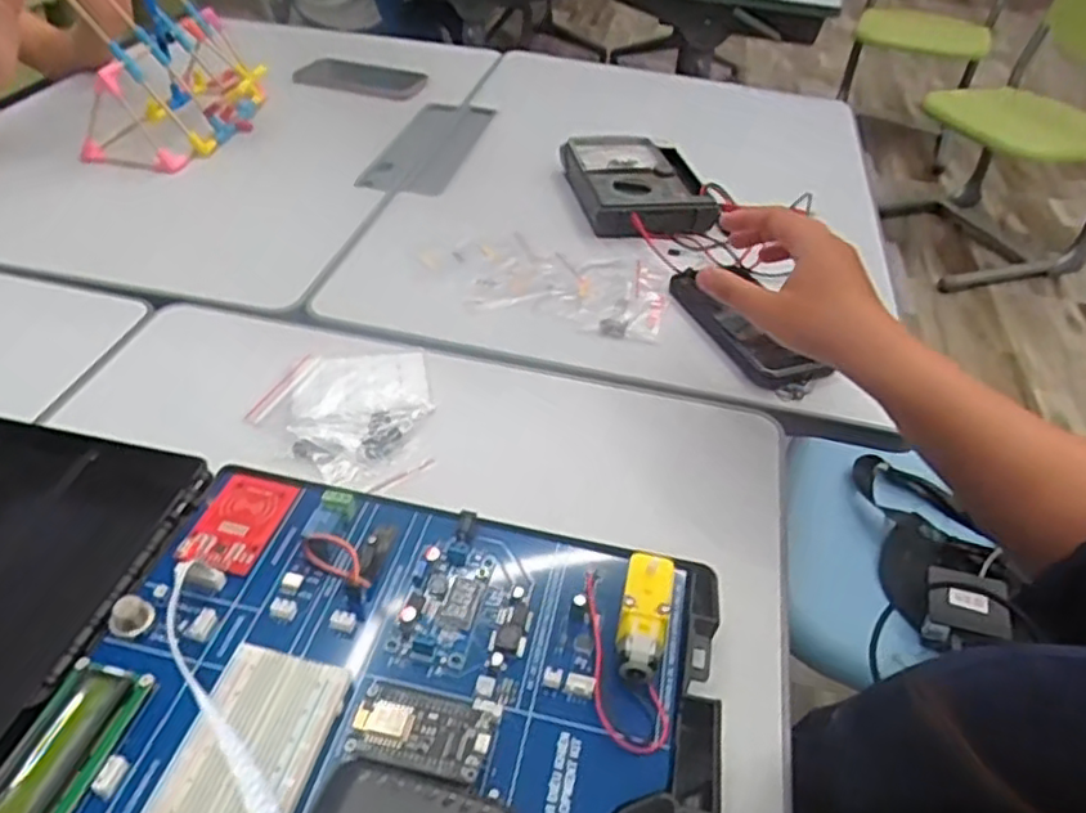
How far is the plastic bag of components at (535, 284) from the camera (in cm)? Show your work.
Edge pixels: (421, 256), (667, 306)
Physical size ≈ 22.2 cm
Apparent size = √((667 - 421)² + (306 - 256)²) = 251 px
Focal length ≈ 770 px
Distance = focal length · physical size / apparent size = 770 · 22.2 / 251 = 68.1 cm
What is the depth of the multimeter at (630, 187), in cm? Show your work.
Edge pixels: (580, 206), (717, 201)
Physical size ≈ 13.5 cm
Apparent size = √((717 - 580)² + (206 - 201)²) = 137 px
Distance = focal length · physical size / apparent size = 770 · 13.5 / 137 = 75.9 cm
